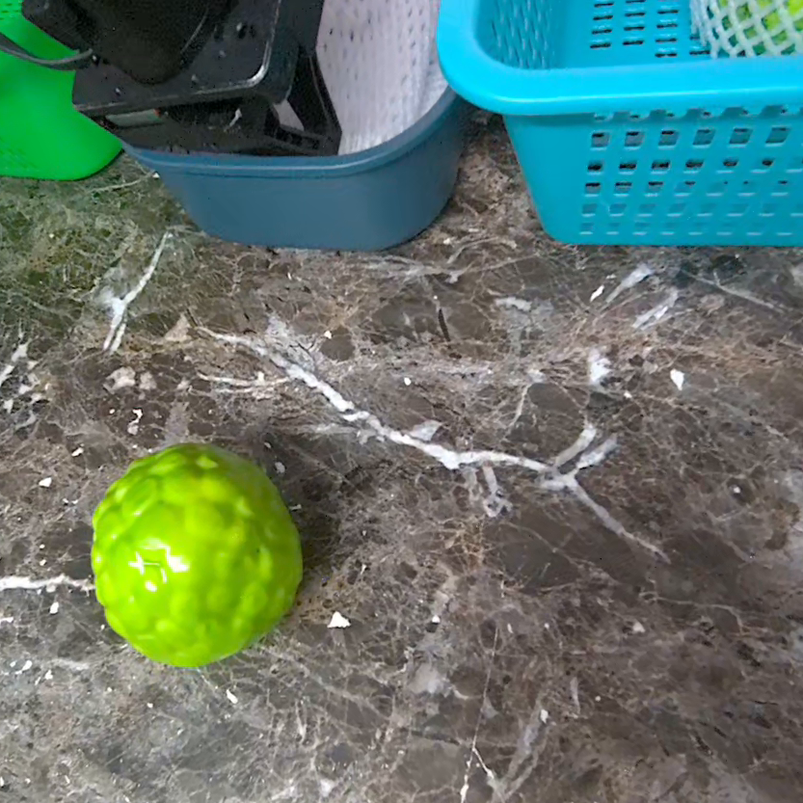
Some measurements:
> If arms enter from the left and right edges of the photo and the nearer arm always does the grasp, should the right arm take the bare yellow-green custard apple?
no
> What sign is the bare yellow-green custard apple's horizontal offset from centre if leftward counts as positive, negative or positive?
positive
